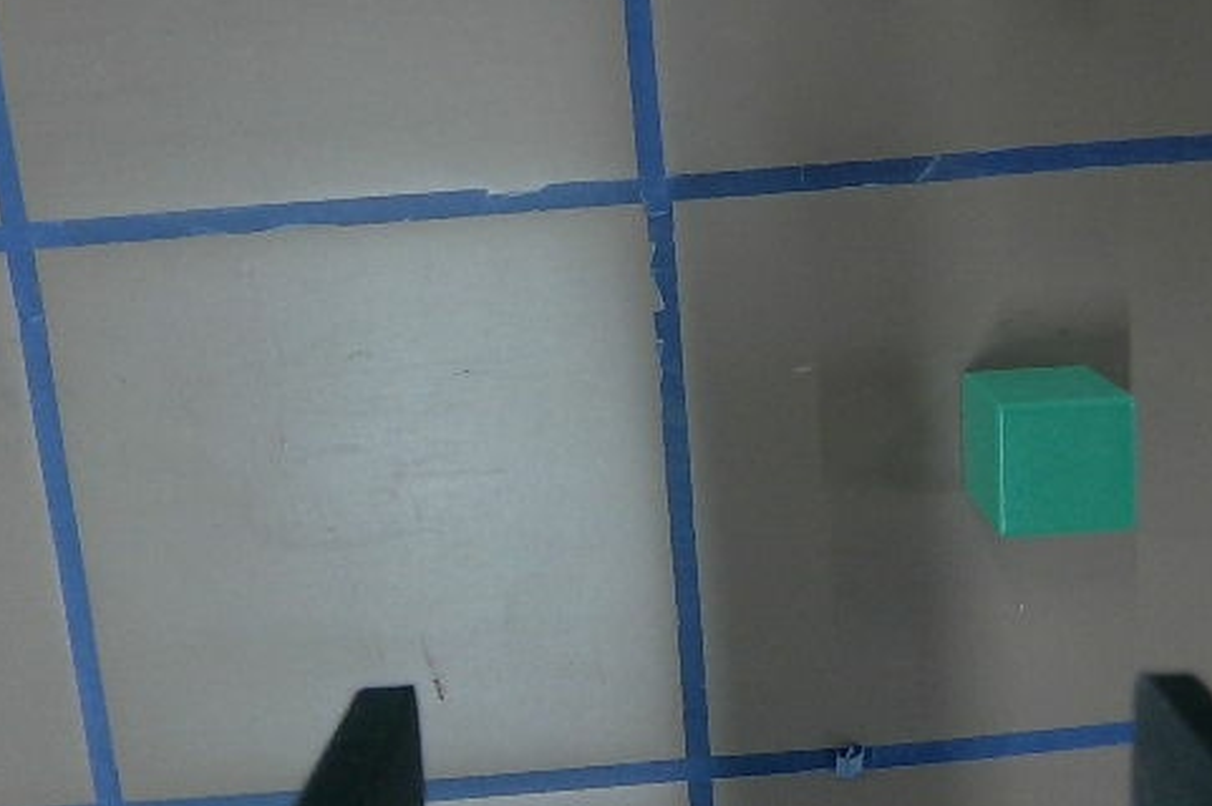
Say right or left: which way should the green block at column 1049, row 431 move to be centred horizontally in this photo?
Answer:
Left
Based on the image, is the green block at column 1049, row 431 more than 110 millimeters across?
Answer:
No
